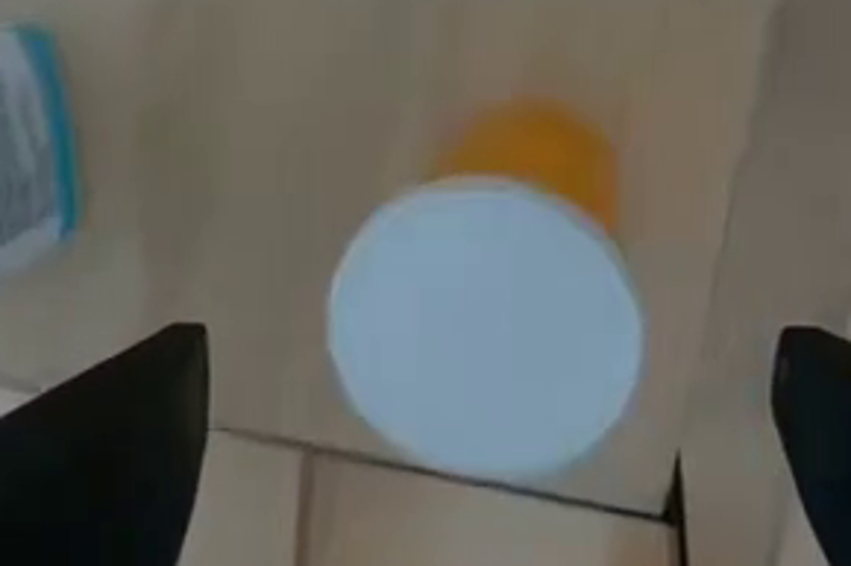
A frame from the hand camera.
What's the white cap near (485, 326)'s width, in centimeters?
approximately 4.7 cm
